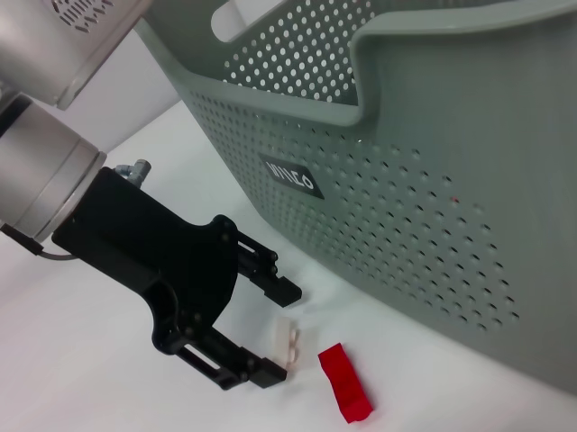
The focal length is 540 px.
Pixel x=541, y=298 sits 20.1 cm from the camera.
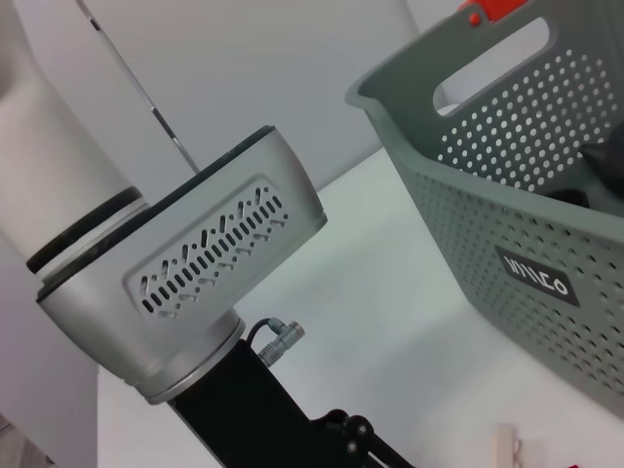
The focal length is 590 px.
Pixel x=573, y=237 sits 24.9 cm from the camera.
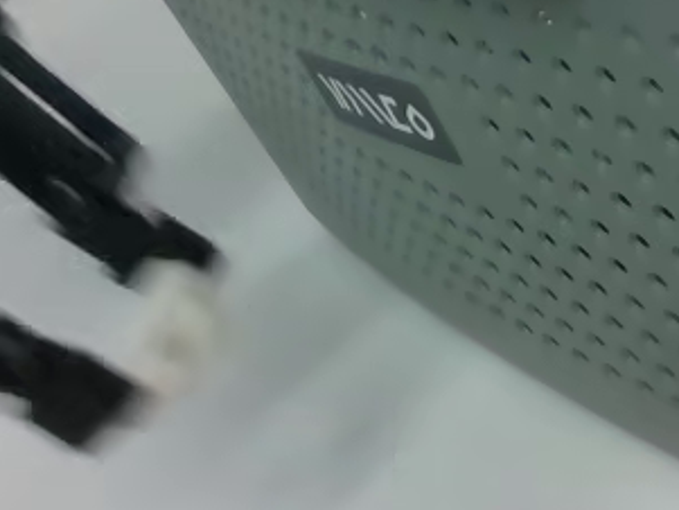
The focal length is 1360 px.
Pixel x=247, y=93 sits 40.4 cm from the camera.
